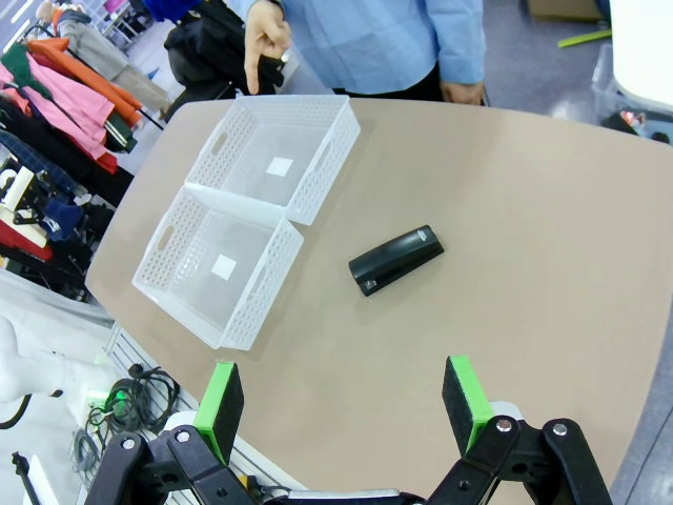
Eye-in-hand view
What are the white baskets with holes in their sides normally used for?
Storing and organizing small items

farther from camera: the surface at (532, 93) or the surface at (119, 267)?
The more distant is the surface at (532, 93).

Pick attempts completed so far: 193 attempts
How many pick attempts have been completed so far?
193 attempts

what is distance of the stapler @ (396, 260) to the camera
Close to 457 mm.

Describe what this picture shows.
A gripper with green-lined jaws faces a tan table holding two white baskets and a black object, with a person in a blue shirt standing on the far side.

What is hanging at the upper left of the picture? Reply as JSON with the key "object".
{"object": "clothes"}

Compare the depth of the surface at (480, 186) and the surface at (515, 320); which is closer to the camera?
Going with the surface at (515, 320).

